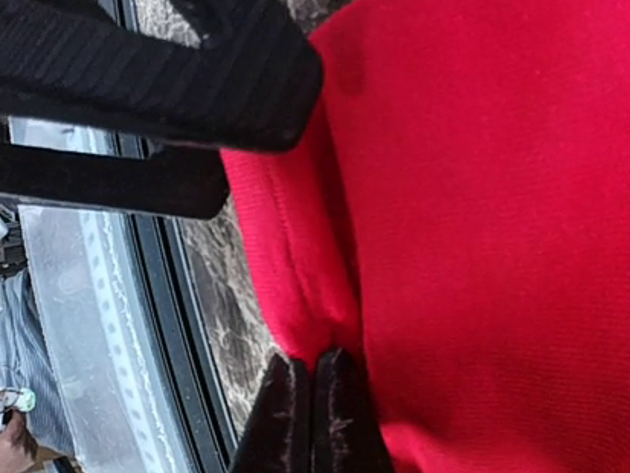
Is the surface at column 131, row 200 at a shallower depth than the surface at column 556, row 98? Nope.
Is the surface at column 342, row 409 at a shallower depth than the surface at column 234, row 290? Yep.
Is the surface at column 26, row 362 at a shallower depth than the surface at column 333, row 54? Nope.
So how far is the surface at column 234, row 290 from the surface at column 342, row 409 in mm? Answer in a sentence. Measured in 3D, the distance from the surface at column 234, row 290 to the surface at column 342, row 409 is 71 mm.
